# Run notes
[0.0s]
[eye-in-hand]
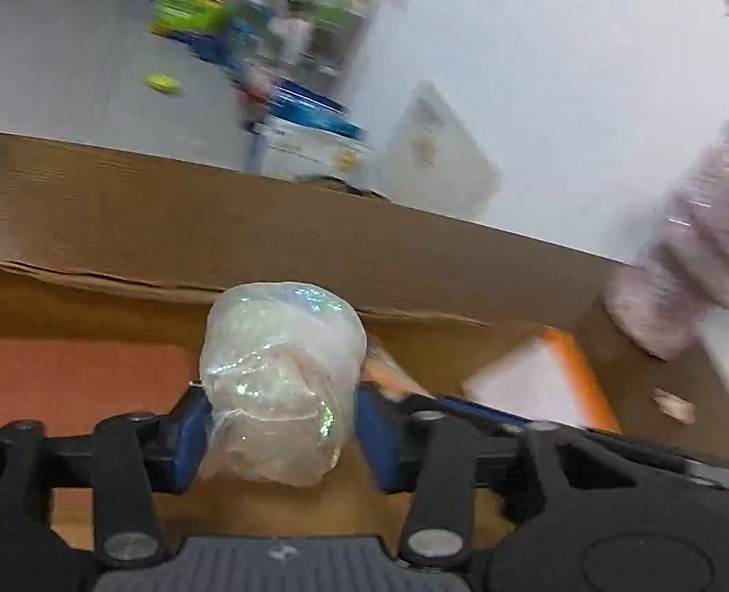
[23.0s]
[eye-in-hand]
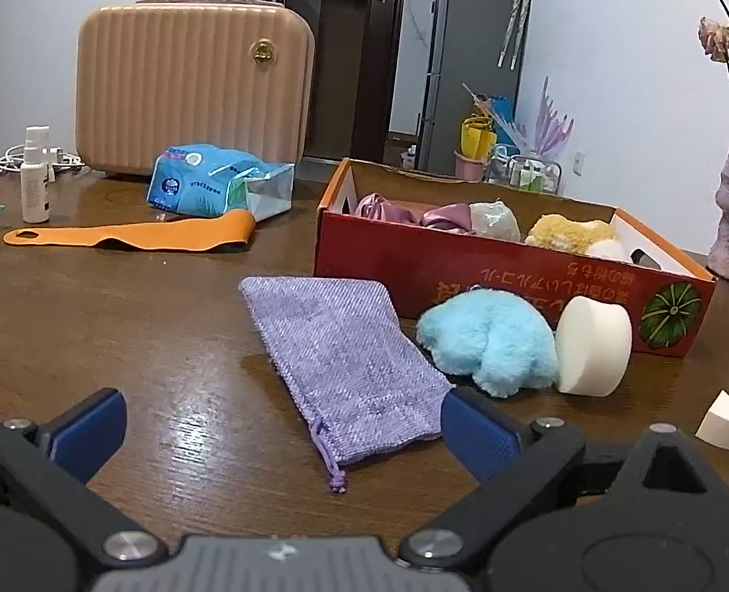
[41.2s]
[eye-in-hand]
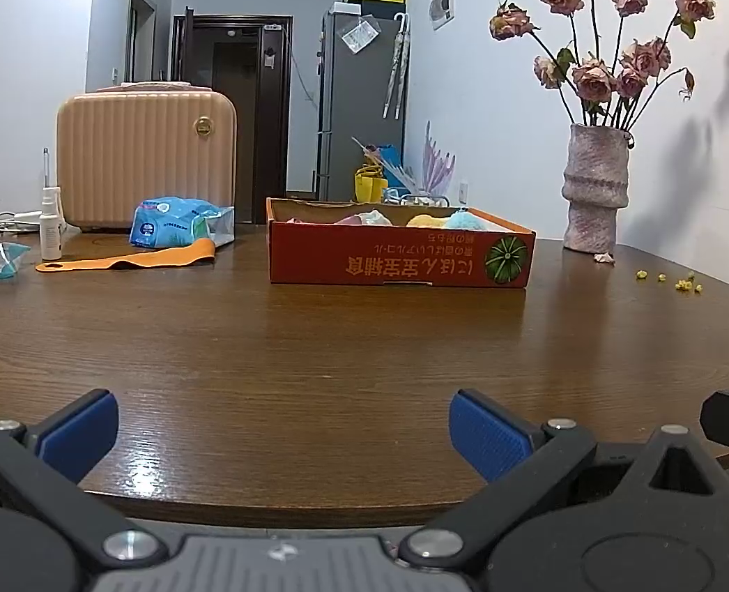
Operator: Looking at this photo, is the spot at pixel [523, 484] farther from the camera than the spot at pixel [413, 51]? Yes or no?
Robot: No
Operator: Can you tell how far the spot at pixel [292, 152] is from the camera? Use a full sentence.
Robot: The camera sees the spot at pixel [292, 152] at a depth of 4.92 m.
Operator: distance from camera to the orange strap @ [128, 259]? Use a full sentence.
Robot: Along the camera's viewing axis, the orange strap @ [128, 259] is 0.61 m out.
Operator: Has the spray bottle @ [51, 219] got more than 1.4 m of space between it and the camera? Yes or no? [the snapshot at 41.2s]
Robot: No
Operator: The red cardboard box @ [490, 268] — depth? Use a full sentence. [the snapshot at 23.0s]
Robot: The depth of the red cardboard box @ [490, 268] is 0.36 m.
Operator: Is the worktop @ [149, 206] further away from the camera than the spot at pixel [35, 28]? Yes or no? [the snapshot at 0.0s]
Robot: No
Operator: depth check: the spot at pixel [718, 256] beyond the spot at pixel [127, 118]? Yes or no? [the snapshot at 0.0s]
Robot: No
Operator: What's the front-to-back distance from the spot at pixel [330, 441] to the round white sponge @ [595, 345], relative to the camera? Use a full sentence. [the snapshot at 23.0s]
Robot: With the spot at pixel [330, 441] set to zero depth, the round white sponge @ [595, 345] sits at 0.05 m.
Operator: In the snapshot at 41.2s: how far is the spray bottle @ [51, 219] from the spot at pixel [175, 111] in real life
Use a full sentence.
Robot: The spot at pixel [175, 111] and the spray bottle @ [51, 219] are 0.28 m apart.
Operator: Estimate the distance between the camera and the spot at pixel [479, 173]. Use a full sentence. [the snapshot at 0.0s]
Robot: The scene depth at the spot at pixel [479, 173] is 1.11 m.
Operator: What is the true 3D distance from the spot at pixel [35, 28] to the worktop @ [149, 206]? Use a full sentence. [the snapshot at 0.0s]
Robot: The 3D distance between the spot at pixel [35, 28] and the worktop @ [149, 206] comes to 2.26 m.
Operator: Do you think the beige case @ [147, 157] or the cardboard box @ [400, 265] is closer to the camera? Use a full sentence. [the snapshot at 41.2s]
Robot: In the depth comparison of the beige case @ [147, 157] and the cardboard box @ [400, 265], the closer one is the cardboard box.
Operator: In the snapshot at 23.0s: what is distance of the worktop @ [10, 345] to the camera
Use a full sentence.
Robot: Relative to the camera, the worktop @ [10, 345] sits at a depth of 0.26 m.
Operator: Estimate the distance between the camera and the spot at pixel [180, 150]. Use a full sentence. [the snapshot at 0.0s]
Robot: The depth of the spot at pixel [180, 150] is 1.62 m.
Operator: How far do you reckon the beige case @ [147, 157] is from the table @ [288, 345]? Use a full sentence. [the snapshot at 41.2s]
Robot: The real-world distance between the beige case @ [147, 157] and the table @ [288, 345] is approximately 0.52 m.
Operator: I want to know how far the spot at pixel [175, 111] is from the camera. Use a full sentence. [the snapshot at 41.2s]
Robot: The spot at pixel [175, 111] is at a depth of 0.76 m.
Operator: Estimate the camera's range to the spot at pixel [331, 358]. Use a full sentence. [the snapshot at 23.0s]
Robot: Measured from the camera, the spot at pixel [331, 358] is 0.27 m away.
